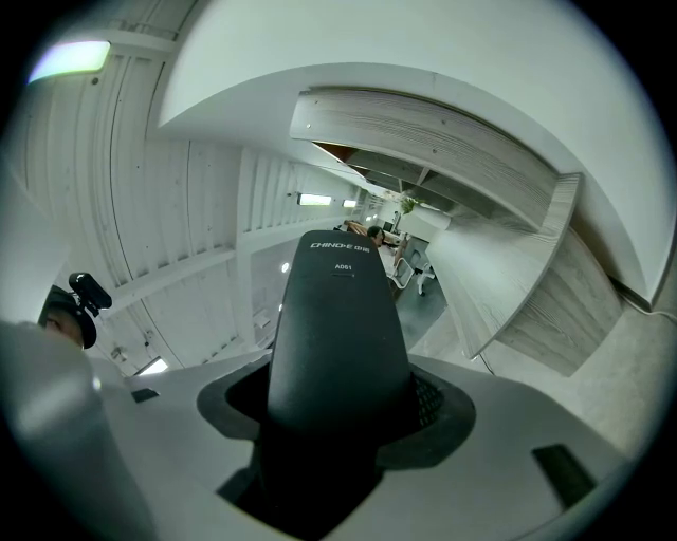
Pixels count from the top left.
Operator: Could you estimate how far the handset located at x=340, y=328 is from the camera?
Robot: It's roughly 81 mm from the lens.
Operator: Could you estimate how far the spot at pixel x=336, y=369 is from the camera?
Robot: It's roughly 68 mm from the lens.
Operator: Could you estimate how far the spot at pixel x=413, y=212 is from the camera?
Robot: It's roughly 863 mm from the lens.
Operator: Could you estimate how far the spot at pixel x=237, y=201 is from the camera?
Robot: It's roughly 1523 mm from the lens.
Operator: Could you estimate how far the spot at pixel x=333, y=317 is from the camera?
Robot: It's roughly 84 mm from the lens.
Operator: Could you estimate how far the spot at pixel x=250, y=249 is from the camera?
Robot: It's roughly 2015 mm from the lens.
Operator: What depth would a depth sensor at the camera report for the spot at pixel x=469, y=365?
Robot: I'd estimate 917 mm.
